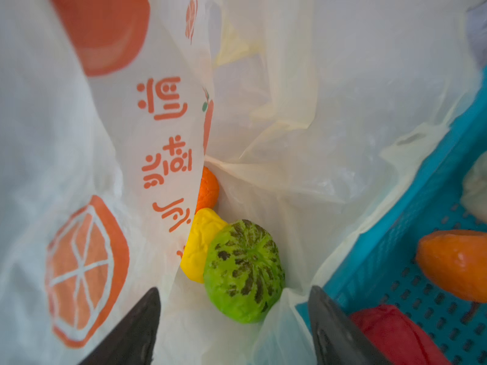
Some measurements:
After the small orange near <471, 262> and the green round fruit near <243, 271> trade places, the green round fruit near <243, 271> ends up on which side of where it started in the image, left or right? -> right
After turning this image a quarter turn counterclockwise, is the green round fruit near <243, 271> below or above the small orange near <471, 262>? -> below
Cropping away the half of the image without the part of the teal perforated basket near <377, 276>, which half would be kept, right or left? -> right
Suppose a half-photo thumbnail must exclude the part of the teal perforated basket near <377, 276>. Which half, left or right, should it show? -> left
